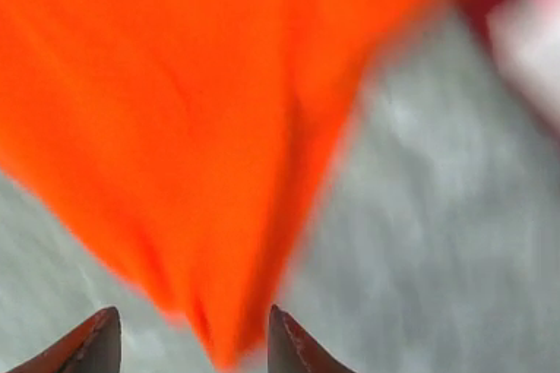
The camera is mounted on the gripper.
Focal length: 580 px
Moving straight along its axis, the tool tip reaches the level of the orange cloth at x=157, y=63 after 10.3 cm.
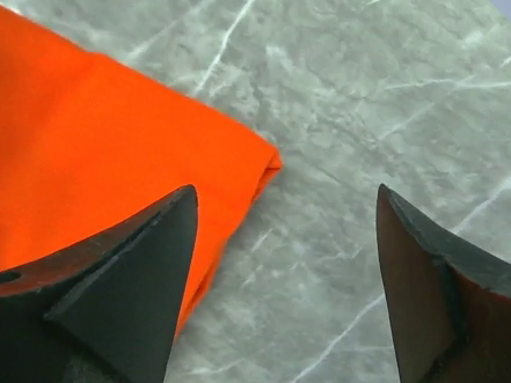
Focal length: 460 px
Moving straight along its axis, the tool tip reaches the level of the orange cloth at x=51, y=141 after 5.5 cm.
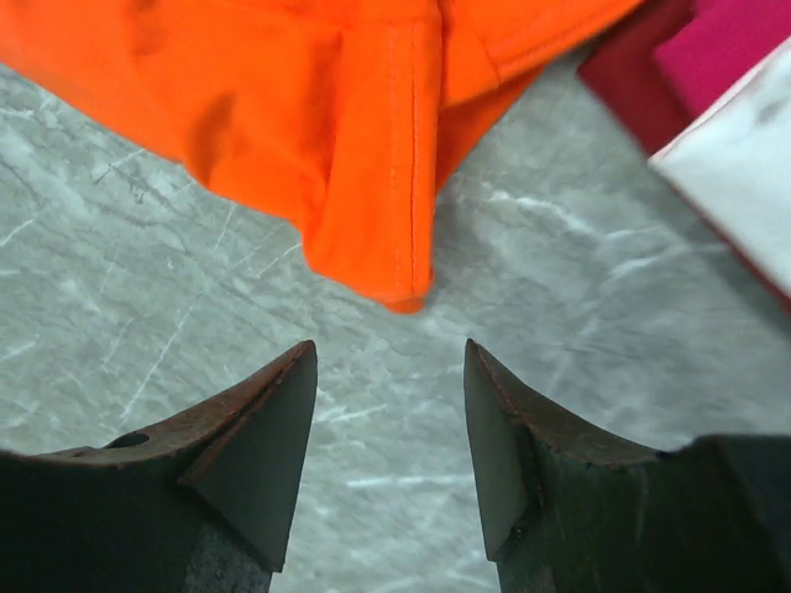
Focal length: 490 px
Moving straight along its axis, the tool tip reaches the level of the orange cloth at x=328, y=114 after 8.9 cm.
